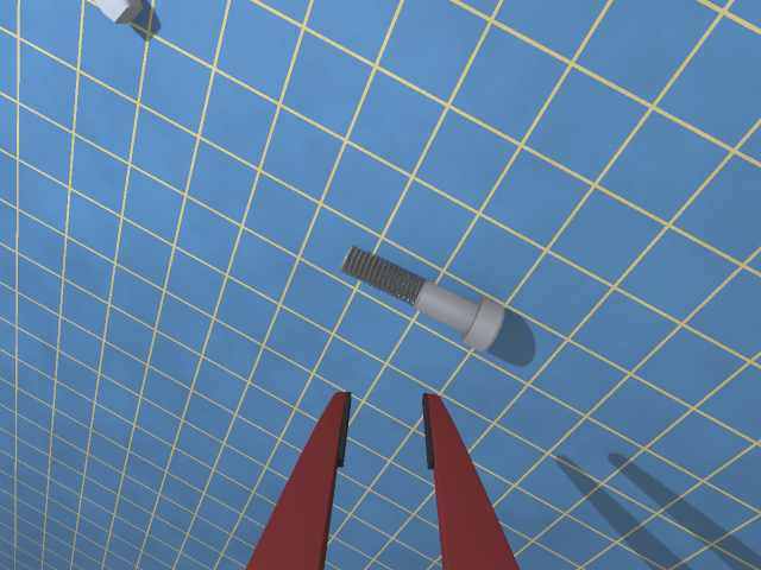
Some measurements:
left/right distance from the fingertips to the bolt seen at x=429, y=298 right 2.0 centimetres
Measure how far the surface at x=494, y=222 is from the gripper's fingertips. approx. 10.2 centimetres
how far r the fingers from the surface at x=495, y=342 approx. 10.5 centimetres
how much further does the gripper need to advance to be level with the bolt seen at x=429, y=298 approx. 7.2 centimetres
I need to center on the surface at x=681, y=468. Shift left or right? right
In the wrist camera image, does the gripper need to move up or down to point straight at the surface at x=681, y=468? down
